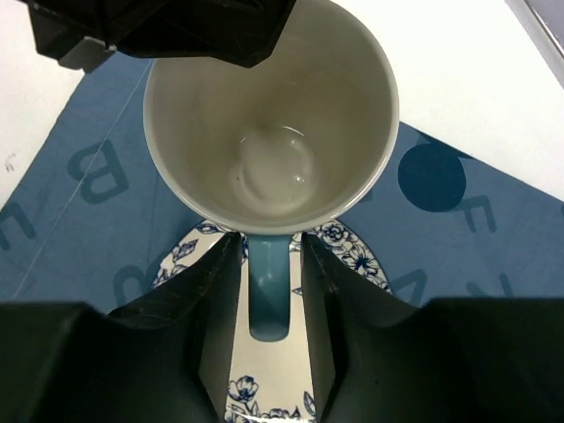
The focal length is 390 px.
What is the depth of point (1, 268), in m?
0.333
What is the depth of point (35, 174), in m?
0.353
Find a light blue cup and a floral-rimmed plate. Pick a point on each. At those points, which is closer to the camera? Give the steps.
Light blue cup: pixel (271, 147), depth ≈ 17.9 cm
Floral-rimmed plate: pixel (269, 389), depth ≈ 32.4 cm
Depths: 17.9 < 32.4
Closer to the camera: light blue cup
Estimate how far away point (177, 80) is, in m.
0.130
